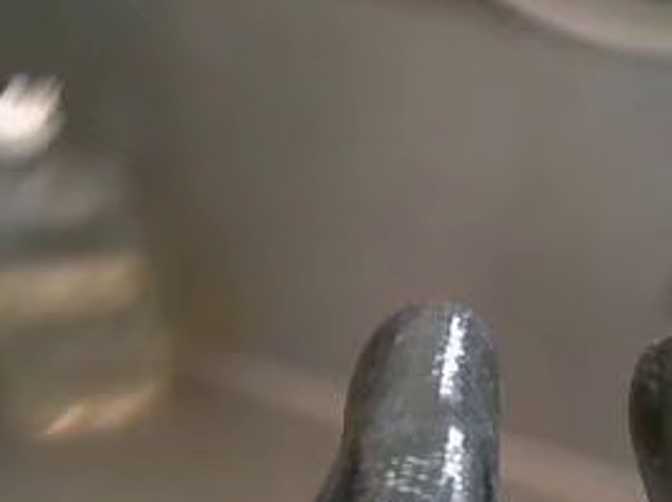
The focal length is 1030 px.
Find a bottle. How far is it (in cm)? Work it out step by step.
Pixel: (54, 268)
Endpoints: (0, 99), (104, 429)
Apparent size = sqrt((104 - 0)^2 + (429 - 99)^2) = 346 px
Physical size ≈ 16.6 cm
Depth = focal length * physical size / apparent size = 1030 * 16.6 / 346 = 49.4 cm
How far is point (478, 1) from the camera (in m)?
0.383
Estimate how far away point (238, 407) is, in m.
0.534
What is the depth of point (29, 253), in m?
0.458
